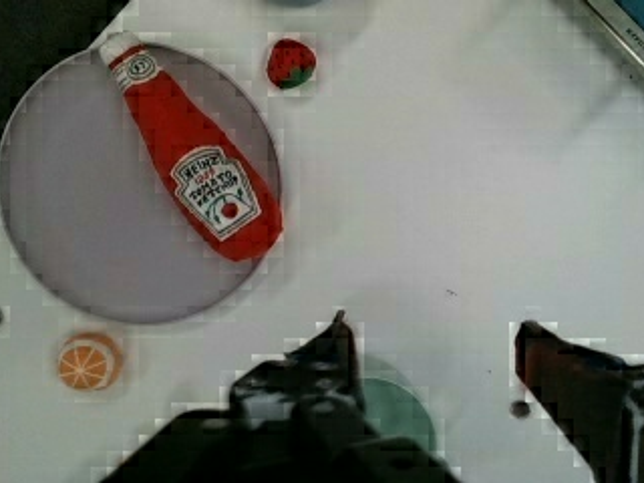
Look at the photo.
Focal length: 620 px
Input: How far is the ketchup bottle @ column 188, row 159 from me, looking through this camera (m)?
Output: 0.515 m
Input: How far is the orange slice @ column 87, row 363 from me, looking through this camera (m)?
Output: 0.563 m
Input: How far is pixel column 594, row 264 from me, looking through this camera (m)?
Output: 0.576 m
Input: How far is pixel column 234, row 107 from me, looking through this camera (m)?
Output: 0.560 m
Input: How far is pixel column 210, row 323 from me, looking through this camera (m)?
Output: 0.569 m
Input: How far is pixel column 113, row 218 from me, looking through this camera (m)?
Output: 0.556 m
